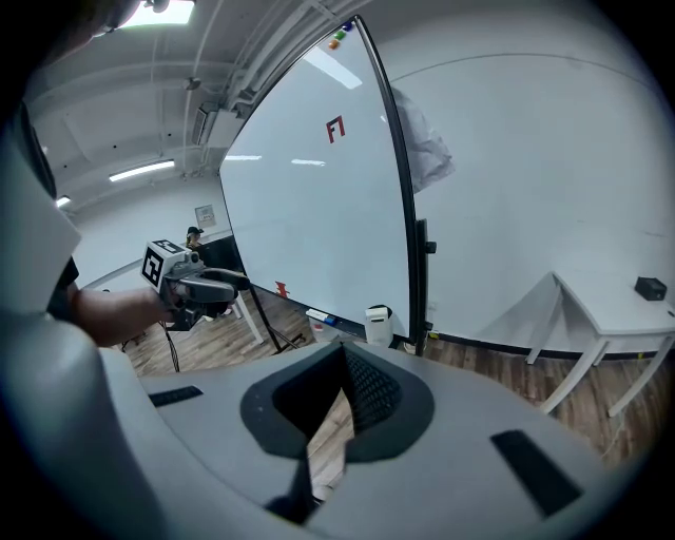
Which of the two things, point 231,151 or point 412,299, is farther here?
point 231,151

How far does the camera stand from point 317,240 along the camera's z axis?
1.631 ft

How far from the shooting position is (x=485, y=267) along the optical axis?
2.889 feet

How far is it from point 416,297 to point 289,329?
1830 mm

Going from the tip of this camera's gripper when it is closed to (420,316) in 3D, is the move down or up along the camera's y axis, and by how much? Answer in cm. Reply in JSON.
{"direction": "down", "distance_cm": 6.7}

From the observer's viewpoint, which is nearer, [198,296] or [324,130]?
[198,296]

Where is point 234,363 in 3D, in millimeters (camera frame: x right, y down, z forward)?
(-1160, 1059, 1403)

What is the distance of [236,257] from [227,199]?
133.8 cm

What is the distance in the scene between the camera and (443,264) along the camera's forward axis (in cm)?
107.1

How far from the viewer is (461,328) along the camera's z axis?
111.4cm

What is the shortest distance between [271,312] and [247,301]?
33.95 inches

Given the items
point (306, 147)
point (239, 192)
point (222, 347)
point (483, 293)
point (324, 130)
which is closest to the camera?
point (324, 130)

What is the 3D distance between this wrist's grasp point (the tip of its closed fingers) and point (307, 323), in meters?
1.945

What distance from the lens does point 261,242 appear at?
77.7 centimetres

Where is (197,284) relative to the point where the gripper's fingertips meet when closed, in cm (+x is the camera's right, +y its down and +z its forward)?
(-21.2, -2.7, 8.9)

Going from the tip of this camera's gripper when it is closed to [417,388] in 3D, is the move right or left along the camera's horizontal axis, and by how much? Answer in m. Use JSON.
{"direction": "right", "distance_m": 0.042}

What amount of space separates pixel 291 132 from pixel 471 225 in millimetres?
1135

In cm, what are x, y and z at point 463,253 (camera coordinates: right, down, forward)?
(86.8, -9.5, 95.6)

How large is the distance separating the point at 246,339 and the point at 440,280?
2.249m

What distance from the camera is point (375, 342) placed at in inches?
16.03

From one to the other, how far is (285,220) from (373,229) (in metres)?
0.367

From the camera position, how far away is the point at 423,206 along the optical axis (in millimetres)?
1020

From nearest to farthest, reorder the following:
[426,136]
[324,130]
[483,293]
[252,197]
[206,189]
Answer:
[426,136] → [324,130] → [252,197] → [483,293] → [206,189]

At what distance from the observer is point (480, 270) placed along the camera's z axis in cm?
91.1

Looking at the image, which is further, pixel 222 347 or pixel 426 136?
pixel 222 347

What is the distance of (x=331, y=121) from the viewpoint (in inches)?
12.33

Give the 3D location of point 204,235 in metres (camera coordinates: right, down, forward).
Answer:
(-3.622, -0.837, 3.435)
